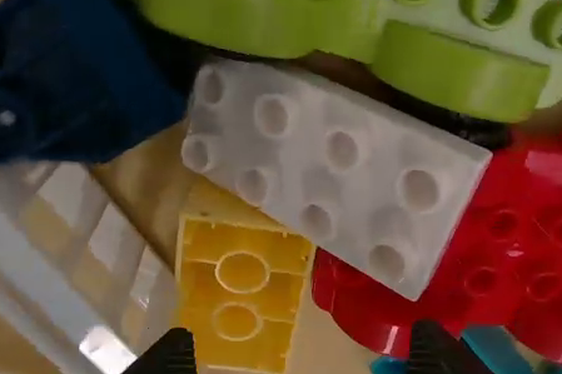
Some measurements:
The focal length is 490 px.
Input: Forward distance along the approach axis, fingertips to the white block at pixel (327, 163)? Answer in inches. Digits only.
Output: 0.8
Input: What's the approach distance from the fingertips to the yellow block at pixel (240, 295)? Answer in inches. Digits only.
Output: 1.1
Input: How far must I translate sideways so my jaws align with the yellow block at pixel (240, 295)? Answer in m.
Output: left 0.016
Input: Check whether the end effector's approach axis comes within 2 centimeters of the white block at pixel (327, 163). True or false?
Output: False.
